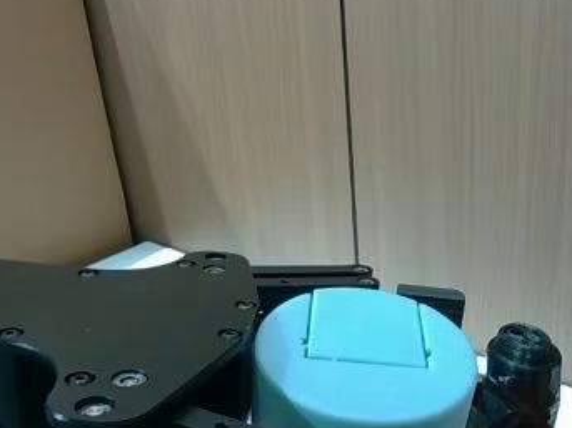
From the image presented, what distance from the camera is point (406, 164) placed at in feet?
2.00

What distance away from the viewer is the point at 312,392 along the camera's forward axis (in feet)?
0.40

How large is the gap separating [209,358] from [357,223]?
561 millimetres

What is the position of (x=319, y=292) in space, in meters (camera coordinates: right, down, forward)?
(0.008, 0.018, 0.149)

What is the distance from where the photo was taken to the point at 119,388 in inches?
4.30

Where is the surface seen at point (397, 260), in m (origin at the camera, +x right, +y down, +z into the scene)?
(0.112, 0.047, 0.652)

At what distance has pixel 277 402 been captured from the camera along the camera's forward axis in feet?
0.41

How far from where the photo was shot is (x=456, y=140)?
1.850 ft

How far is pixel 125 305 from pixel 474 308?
51.4 centimetres

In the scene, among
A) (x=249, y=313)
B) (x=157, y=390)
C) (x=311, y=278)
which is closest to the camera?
(x=157, y=390)

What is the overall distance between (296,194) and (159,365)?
60.8 centimetres

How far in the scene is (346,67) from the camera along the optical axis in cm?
62.1

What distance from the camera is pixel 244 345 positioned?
131 mm

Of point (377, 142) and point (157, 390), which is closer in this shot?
point (157, 390)

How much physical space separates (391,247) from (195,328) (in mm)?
534

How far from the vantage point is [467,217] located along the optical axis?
1.902 feet

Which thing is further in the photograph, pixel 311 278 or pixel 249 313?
pixel 311 278

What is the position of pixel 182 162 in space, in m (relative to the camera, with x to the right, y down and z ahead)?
(-0.128, -0.064, 0.841)

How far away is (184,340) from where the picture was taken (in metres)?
0.13

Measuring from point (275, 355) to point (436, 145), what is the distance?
473 mm

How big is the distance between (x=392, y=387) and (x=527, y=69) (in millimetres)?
436

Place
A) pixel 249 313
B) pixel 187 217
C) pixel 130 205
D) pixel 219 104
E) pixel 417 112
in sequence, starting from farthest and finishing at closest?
pixel 130 205 > pixel 187 217 > pixel 219 104 > pixel 417 112 > pixel 249 313

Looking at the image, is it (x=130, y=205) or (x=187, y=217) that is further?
(x=130, y=205)
